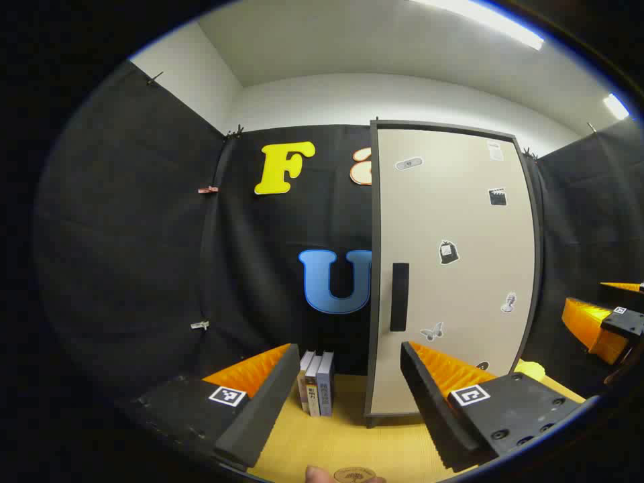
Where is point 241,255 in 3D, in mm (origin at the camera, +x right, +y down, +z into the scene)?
(-354, 70, 889)

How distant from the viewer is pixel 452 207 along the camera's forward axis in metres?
0.355

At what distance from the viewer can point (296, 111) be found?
990 mm

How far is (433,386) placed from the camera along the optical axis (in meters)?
0.071

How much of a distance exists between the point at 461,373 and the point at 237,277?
93.3 centimetres

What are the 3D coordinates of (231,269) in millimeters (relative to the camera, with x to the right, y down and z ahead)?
(-406, 138, 894)

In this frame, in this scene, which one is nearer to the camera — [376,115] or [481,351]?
[481,351]

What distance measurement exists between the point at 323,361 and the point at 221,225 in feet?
2.517

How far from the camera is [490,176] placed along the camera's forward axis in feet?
1.121

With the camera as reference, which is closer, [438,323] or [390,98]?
[438,323]

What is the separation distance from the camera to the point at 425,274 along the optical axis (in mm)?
354

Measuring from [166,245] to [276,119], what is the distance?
90.9cm

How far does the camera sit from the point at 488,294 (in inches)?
12.53

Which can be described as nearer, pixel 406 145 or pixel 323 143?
pixel 406 145

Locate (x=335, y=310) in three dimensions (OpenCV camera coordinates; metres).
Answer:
(0.047, 0.315, 0.815)

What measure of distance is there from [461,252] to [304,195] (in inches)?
27.44

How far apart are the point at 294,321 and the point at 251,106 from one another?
4.498ft

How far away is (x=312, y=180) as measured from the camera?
35.74 inches

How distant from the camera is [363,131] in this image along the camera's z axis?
925mm

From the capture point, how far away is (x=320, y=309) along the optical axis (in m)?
0.825

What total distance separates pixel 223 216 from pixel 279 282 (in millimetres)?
431
